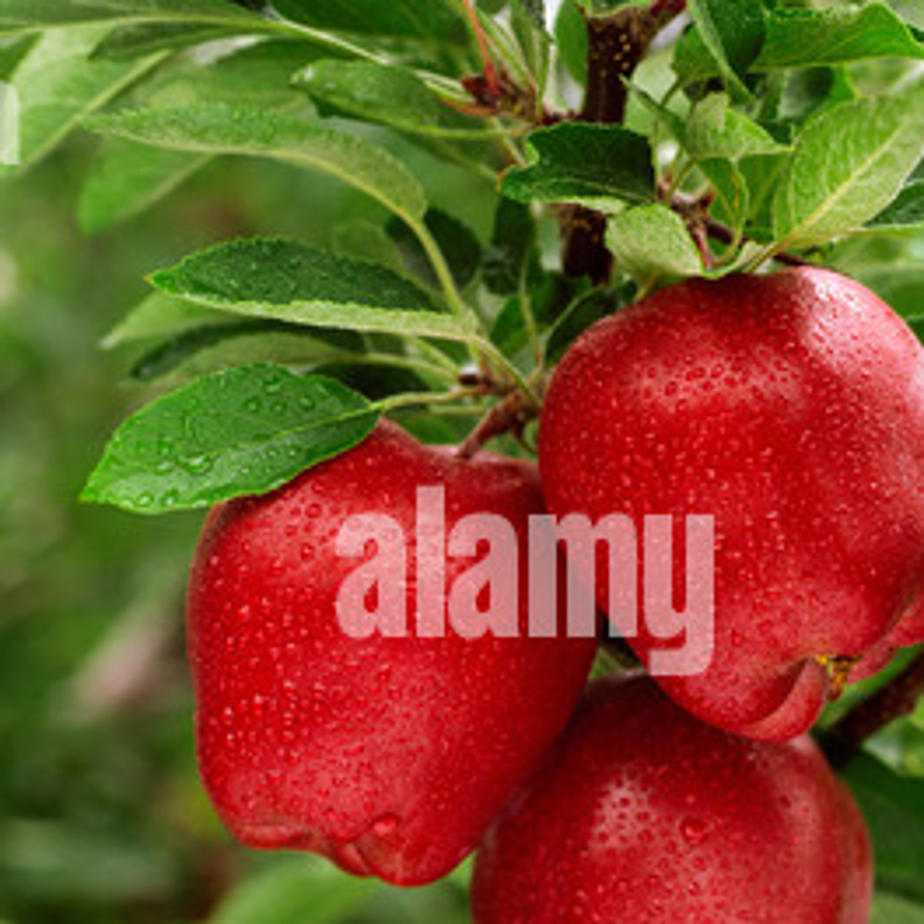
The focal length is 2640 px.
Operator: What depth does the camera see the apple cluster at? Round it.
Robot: It's 50 cm away.
